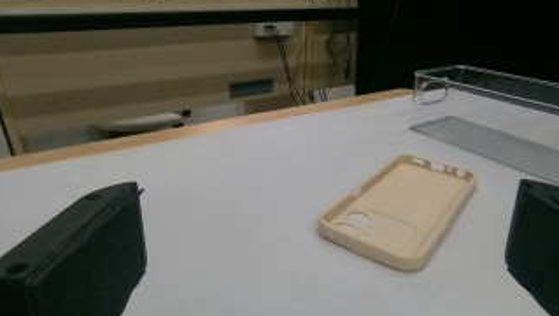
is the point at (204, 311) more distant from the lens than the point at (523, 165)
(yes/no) no
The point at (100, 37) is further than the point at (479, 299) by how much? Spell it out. one hundred eight centimetres
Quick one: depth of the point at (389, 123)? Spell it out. fifty-two centimetres
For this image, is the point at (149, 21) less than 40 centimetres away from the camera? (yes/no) no
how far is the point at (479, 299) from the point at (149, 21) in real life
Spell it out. one hundred eight centimetres
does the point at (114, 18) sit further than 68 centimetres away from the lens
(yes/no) yes
